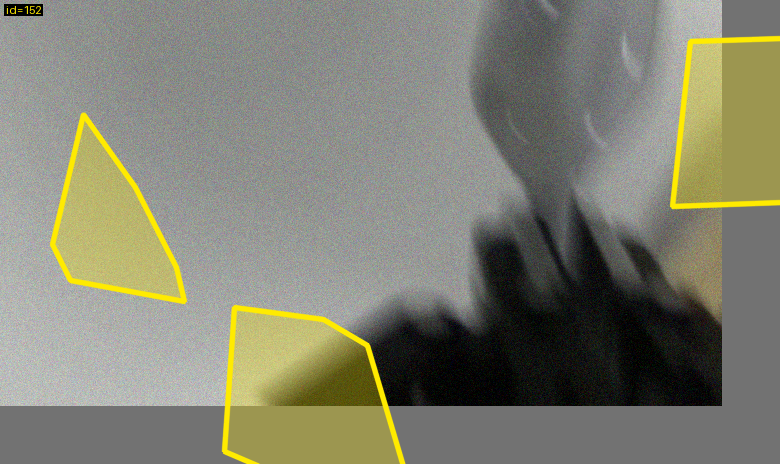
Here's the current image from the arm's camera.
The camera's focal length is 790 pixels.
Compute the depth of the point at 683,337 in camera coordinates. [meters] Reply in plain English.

Relative to the camera, the point at 683,337 sits at a depth of 0.115 meters.

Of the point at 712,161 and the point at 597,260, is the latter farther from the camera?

no

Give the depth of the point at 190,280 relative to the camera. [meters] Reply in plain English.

The depth of the point at 190,280 is 0.336 meters.

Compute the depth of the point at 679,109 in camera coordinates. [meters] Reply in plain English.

From the viewpoint of this photo, the point at 679,109 is 0.294 meters away.

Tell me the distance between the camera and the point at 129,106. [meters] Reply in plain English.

The camera's distance to the point at 129,106 comes out to 0.313 meters.

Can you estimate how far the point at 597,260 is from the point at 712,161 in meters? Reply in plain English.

The distance separating the point at 712,161 and the point at 597,260 is roughly 0.183 meters.

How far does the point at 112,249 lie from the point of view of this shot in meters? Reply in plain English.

The distance between the lens and the point at 112,249 is 0.334 meters.

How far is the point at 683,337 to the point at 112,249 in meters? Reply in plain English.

As the crow flies, the point at 683,337 to the point at 112,249 is 0.265 meters.

